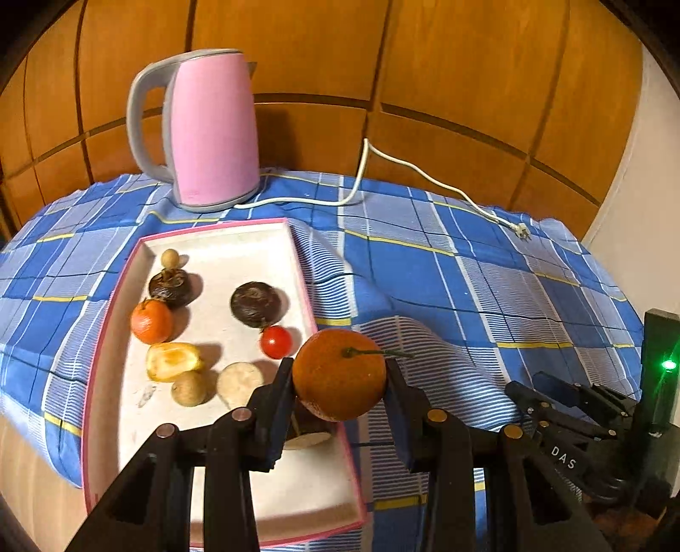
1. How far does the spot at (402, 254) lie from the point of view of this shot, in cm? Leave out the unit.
32.7
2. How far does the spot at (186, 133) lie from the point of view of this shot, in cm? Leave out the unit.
24.6
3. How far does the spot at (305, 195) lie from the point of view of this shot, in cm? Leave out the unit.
39.5
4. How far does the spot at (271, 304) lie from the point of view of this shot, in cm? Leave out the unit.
21.0
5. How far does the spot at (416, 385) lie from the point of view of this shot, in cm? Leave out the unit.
18.6
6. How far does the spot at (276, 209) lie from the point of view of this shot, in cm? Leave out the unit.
34.5
